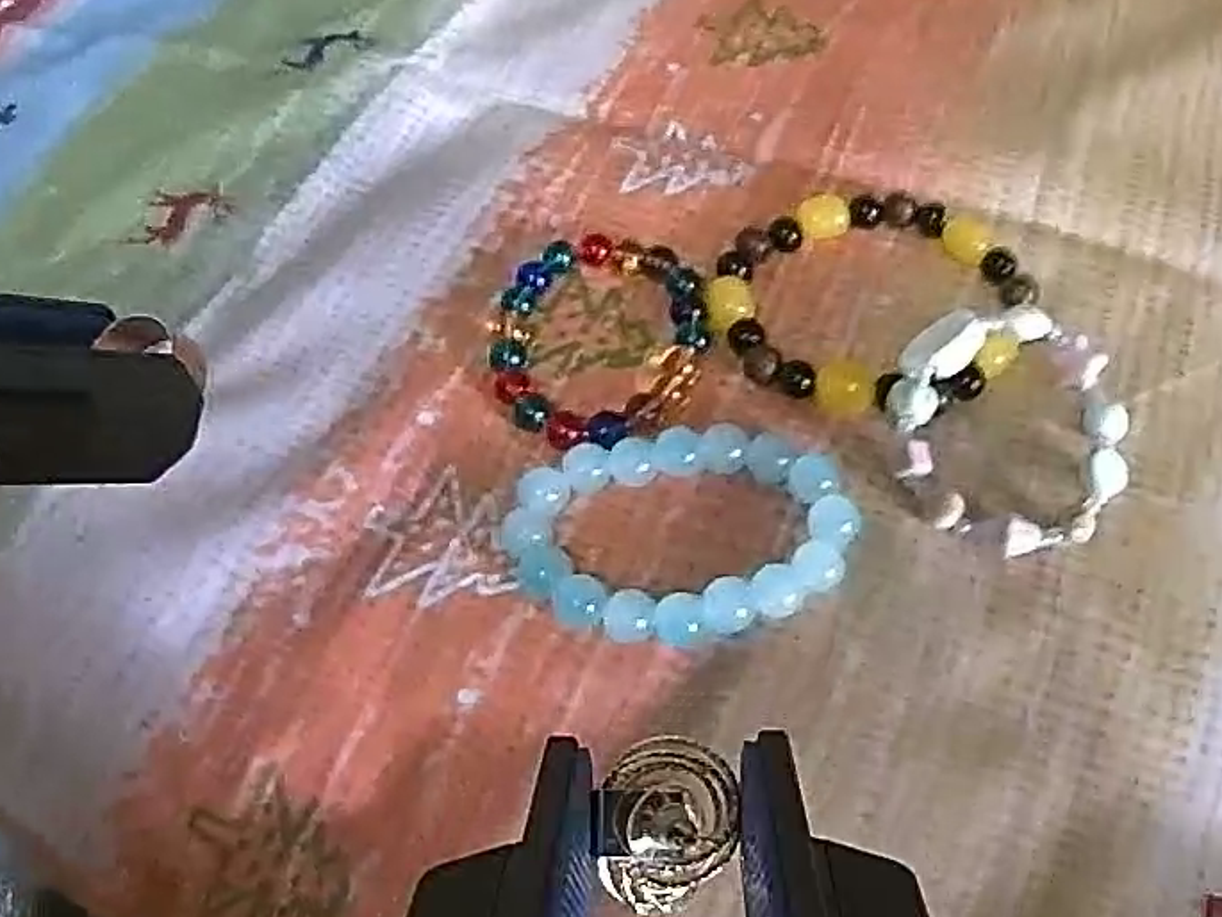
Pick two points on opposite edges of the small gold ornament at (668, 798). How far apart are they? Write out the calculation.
Actual size ≈ 2.1 cm
Opposite edges: (668, 735), (668, 914)
Size in the image = 914 - 735 = 179 px
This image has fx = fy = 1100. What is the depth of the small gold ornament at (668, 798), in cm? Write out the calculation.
Depth = focal length × actual size / size in the image = 1100 × 2.1 / 179 = 12.9 cm
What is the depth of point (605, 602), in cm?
23.7
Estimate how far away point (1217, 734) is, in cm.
21.3
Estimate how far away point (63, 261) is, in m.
0.308
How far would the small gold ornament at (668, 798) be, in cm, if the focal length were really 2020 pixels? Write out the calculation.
Depth = focal length × actual size / size in the image = 2020 × 2.1 / 179 = 23.7 cm
